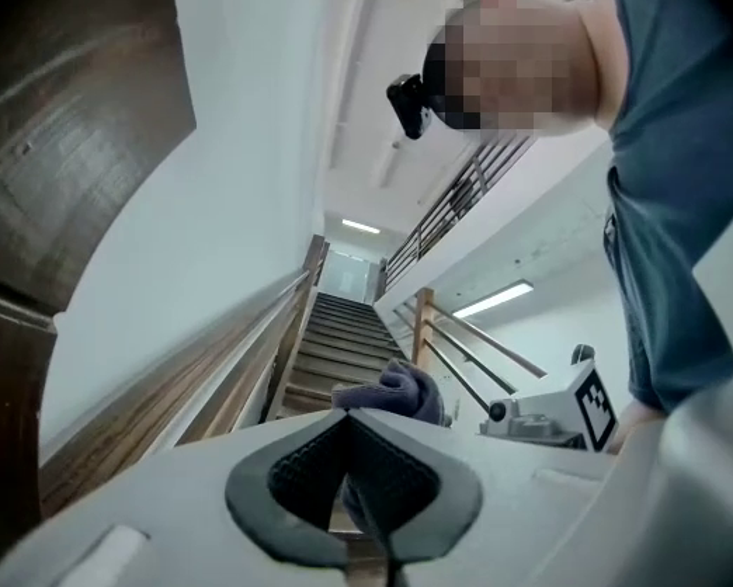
**Say how far point [361, 372] is from the handrail at pixel [233, 337]. I need it in metres. Leave out the unit.**
1.53

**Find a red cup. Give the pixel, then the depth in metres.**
not in the image

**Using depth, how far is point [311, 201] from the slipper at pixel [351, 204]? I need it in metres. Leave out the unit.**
not in the image

